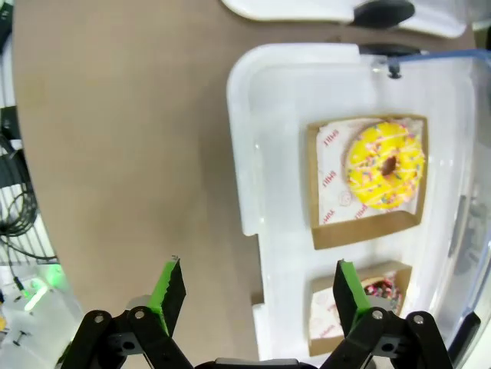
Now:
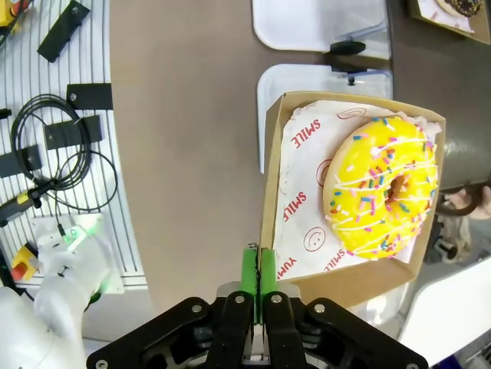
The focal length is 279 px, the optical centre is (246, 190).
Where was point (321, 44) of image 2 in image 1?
[340, 7]
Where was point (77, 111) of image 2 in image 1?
[12, 142]
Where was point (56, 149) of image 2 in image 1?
[1, 189]
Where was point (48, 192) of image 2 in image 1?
[2, 238]
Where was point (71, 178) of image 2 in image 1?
[22, 222]
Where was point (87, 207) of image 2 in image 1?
[44, 255]
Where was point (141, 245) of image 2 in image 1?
hidden
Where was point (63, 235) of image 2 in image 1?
[21, 289]
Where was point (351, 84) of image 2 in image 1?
[394, 75]
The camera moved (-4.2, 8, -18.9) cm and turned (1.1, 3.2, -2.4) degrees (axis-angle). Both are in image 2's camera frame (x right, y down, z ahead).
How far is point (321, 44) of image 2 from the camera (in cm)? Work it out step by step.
Same point in image 1: (340, 7)
Lens distortion: too large to triangulate
Depth: about 40.9 cm
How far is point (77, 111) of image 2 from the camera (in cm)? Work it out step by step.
Same point in image 1: (12, 142)
Lens distortion: too large to triangulate
Depth: about 52.4 cm
